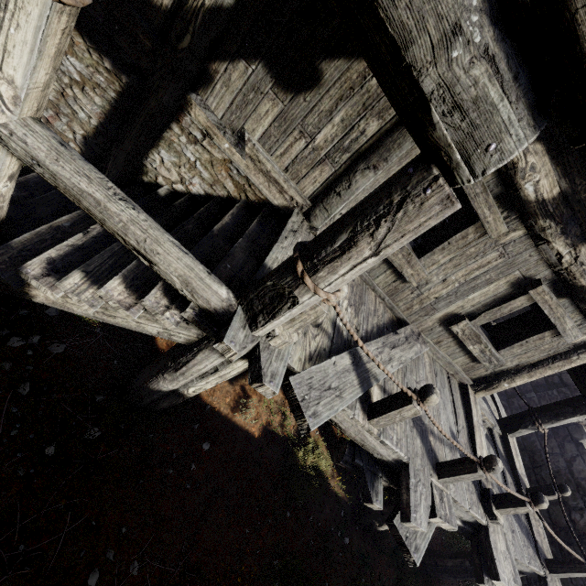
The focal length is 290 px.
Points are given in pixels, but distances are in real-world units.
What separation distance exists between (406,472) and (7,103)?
4740 mm

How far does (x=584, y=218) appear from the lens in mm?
3645

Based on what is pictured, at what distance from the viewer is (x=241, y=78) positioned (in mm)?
3365

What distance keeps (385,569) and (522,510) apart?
2.93 m

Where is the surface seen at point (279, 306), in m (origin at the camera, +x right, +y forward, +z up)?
(-0.11, 2.36, -0.11)

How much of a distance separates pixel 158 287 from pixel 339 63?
2989 millimetres

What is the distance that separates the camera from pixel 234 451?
4.55 m

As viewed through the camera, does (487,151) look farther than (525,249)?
No

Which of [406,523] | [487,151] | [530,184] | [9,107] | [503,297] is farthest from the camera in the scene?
[503,297]

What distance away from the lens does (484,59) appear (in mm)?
1313

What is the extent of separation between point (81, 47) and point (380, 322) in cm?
521

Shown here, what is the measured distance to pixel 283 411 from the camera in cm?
543

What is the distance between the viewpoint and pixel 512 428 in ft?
21.9

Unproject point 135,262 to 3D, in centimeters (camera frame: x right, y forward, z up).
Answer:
(-153, 285, 30)

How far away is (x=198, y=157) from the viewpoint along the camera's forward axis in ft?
13.0

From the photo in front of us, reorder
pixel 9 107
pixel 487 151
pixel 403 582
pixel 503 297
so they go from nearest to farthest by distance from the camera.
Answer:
1. pixel 487 151
2. pixel 9 107
3. pixel 503 297
4. pixel 403 582

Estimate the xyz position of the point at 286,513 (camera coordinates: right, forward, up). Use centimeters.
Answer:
(-11, 469, -353)

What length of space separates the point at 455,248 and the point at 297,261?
3.09 meters

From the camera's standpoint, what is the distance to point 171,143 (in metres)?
3.92

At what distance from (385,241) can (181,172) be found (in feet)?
11.1

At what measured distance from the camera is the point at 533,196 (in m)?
3.53

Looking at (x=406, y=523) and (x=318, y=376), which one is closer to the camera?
(x=318, y=376)

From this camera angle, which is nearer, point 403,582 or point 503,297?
point 503,297
